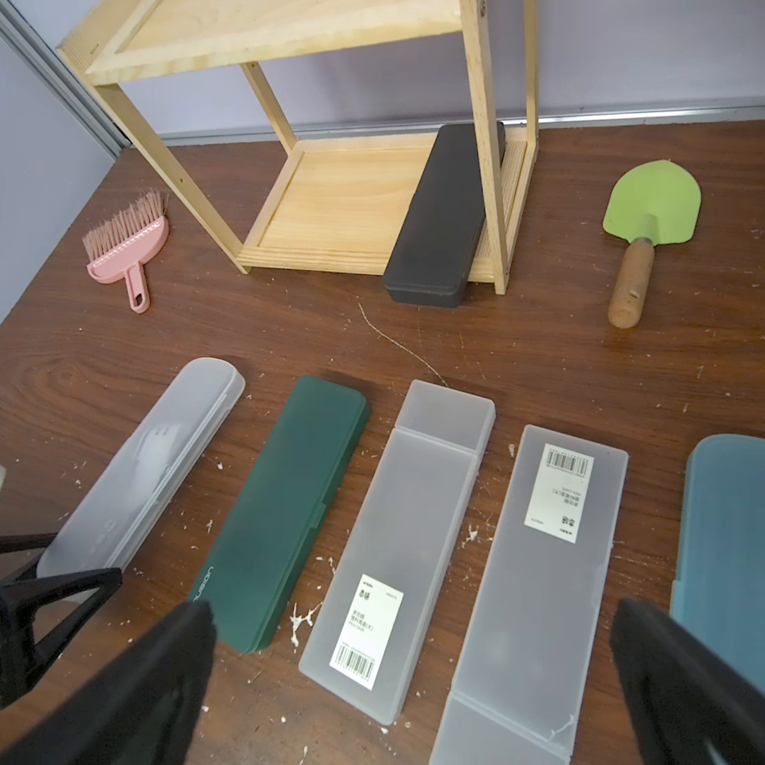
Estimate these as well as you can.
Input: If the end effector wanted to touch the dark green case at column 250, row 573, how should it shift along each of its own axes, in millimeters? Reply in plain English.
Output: Move 114 mm to the left, 185 mm down and 173 mm forward.
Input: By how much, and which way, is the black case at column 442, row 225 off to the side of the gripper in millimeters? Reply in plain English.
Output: It comes to 41 mm to the right.
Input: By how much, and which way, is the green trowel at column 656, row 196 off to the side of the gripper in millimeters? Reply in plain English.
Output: It comes to 233 mm to the right.
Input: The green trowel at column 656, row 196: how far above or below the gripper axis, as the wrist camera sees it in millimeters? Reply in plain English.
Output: A correction of 53 mm up.
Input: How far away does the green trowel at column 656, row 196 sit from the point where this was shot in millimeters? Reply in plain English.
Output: Approximately 393 mm.
